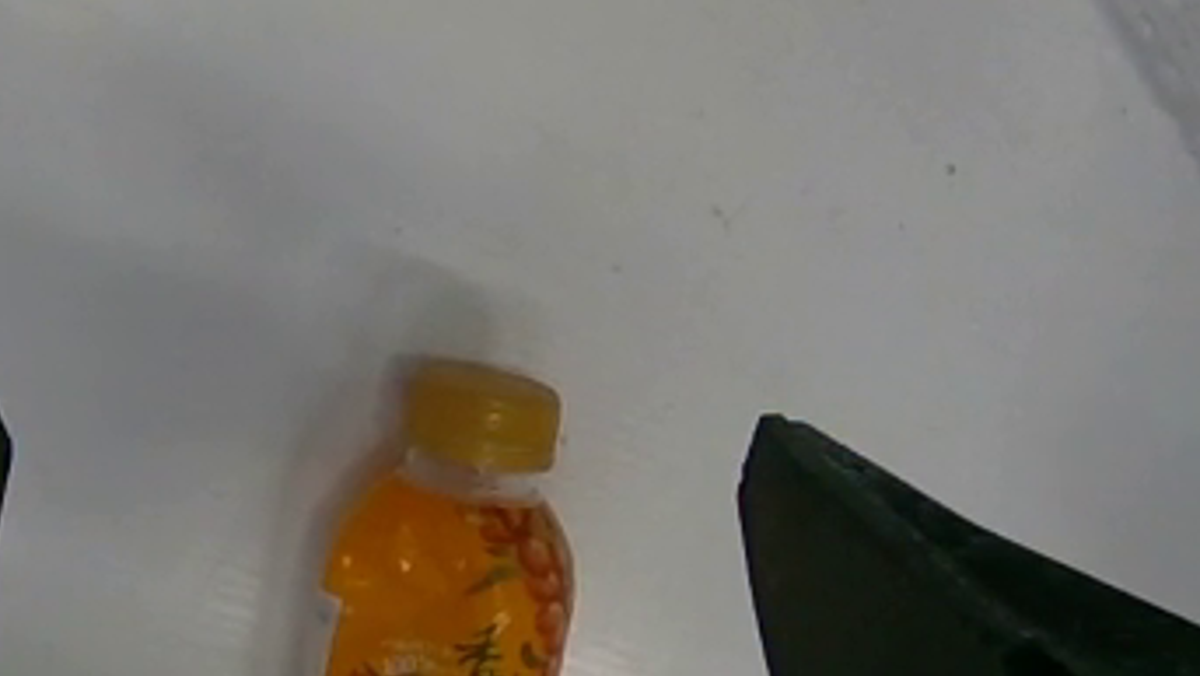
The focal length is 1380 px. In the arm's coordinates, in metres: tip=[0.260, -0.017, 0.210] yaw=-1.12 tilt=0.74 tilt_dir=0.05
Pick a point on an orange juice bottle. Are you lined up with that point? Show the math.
Orange juice bottle: at (449, 562)
Where the gripper would land if lowered vertically: (130, 183)
Error right in the image ≈ 0.066 m
Error up in the image ≈ -0.088 m
Image right, in the arm's axes = (cos(yaw), sin(yaw)) = (cos(-1.12), sin(-1.12)) = (0.436, -0.900)
Image up, in the arm's axes = (-sin(yaw), cos(yaw)) = (0.900, 0.436)
Move = error right × image right + error up × image up = 0.066 × (0.436, -0.900) + (-0.088) × (0.900, 0.436) = (-0.050, -0.098) m
Goal = tip + move = (0.260, -0.017) + (-0.050, -0.098) = (0.210, -0.115) m
Length of the move = √((-0.050)² + (-0.098)²) = 0.110 m
Lined up (within 0.02 m)? 0.110 ≥ 0.02, so no
